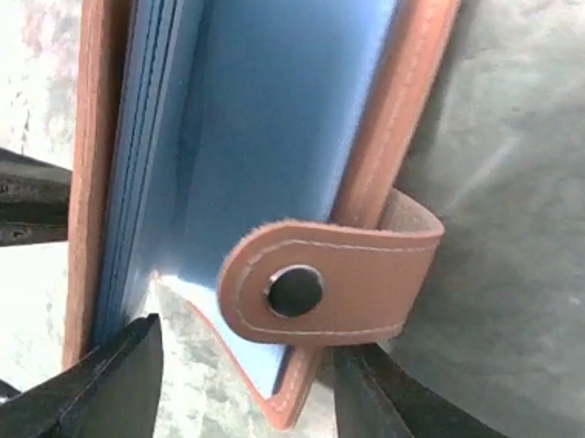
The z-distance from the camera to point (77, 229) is 11.7 cm.
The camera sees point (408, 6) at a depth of 11.7 cm.
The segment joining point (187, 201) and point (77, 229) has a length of 2.3 cm.
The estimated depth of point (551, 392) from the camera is 12.3 cm.
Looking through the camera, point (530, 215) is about 12.1 cm away.
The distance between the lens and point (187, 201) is 13.1 cm.
